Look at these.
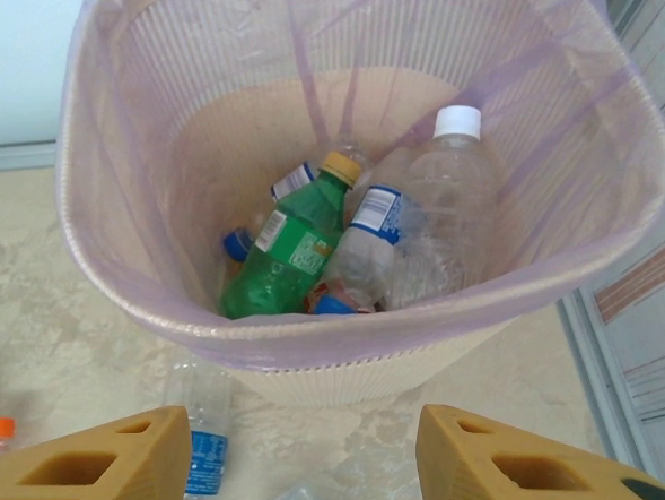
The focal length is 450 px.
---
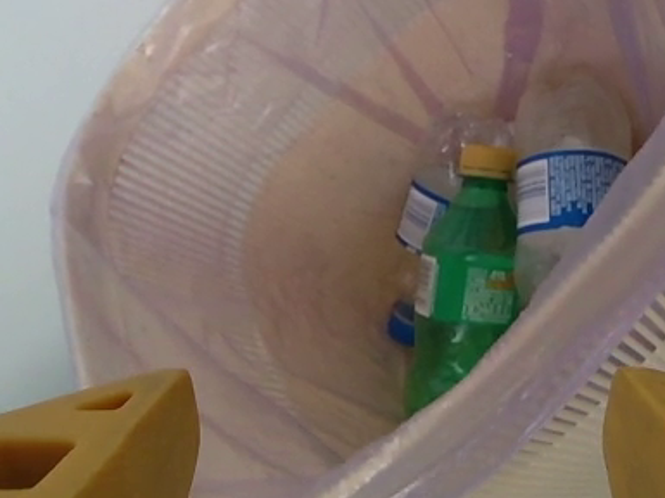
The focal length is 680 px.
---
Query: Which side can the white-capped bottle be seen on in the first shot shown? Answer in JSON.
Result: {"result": "left"}
